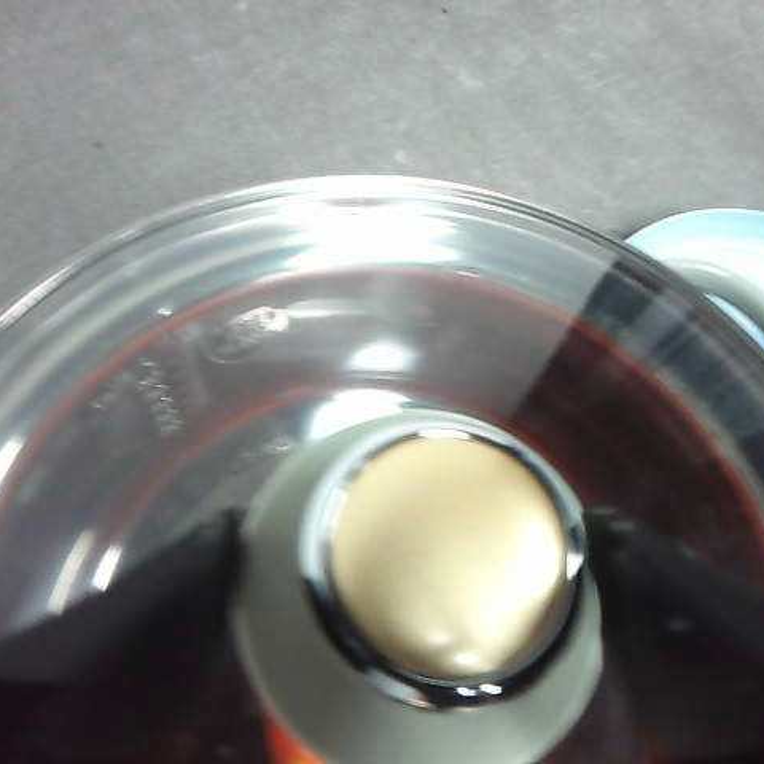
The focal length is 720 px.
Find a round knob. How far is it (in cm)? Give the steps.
Pixel: (451, 537)
Endpoints: (448, 436), (448, 680)
Size in pixels = 680 - 436 = 244 px
True size: about 3.7 cm
Depth = focal length * true size / size in pixels = 720 * 3.7 / 244 = 10.9 cm
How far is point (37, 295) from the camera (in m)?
0.182
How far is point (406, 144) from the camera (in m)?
0.405
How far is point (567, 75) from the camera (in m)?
0.445
